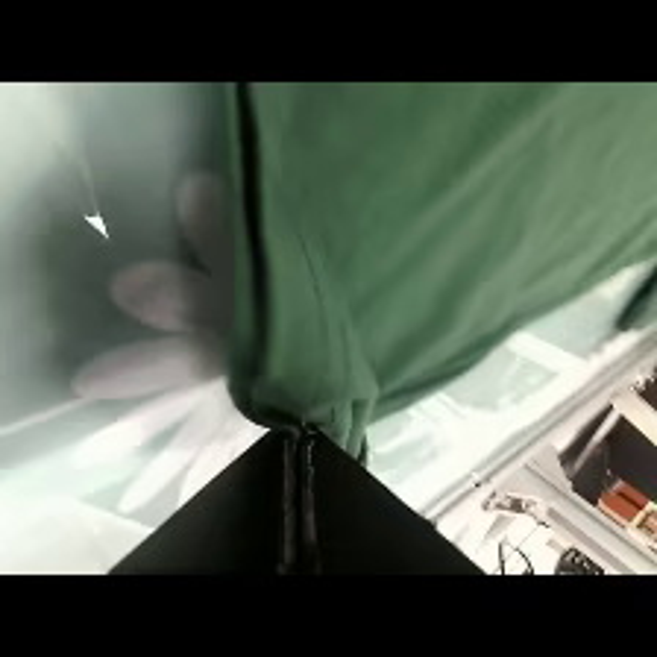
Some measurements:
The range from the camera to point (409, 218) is eighteen centimetres.
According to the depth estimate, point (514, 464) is forty-five centimetres from the camera.
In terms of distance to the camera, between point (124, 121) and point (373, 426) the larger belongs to point (373, 426).
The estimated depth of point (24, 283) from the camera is eleven centimetres.
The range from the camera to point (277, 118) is thirteen centimetres.
